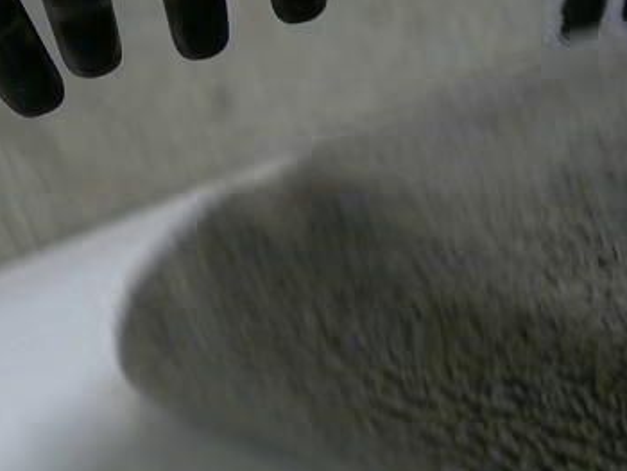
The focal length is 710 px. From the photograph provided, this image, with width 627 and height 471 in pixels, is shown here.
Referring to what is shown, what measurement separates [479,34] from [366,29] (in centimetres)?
16.2

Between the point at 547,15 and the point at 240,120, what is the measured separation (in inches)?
17.64

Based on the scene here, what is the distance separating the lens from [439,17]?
31.81 inches

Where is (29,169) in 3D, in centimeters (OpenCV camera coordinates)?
(-23.8, -5.5, 59.4)

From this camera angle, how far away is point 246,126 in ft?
2.276

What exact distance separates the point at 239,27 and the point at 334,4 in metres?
0.112

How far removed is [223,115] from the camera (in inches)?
26.79

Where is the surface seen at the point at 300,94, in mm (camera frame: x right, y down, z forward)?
(-14, -142, 722)

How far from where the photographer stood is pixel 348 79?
750mm

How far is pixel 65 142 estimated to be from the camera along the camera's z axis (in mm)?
607

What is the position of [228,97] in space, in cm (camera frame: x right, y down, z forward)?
(-8.1, -13.1, 68.2)

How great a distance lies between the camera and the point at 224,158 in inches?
26.94

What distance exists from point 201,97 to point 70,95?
0.391 ft

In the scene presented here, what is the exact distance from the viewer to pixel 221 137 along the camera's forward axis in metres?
0.681

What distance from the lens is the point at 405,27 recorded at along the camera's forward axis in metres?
0.784

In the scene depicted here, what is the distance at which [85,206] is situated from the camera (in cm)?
61.9
